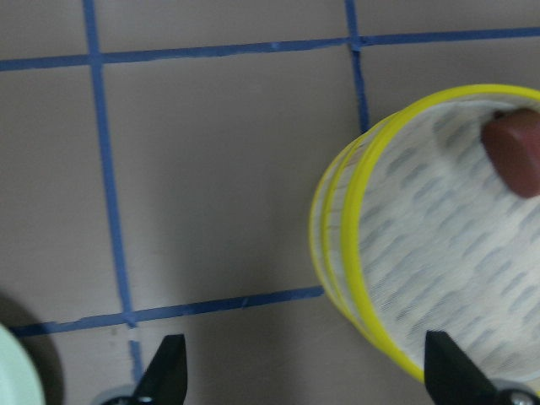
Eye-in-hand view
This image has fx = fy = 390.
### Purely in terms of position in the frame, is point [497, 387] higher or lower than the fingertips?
lower

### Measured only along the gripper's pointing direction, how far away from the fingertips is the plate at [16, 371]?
around 17.8 cm

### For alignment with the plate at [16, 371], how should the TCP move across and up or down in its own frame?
24.5 cm to the left, then 11.5 cm down

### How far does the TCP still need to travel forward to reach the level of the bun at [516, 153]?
around 18.3 cm

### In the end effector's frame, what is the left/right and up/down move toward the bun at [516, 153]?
19.4 cm to the right, then 8.1 cm up

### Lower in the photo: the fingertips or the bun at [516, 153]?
the fingertips

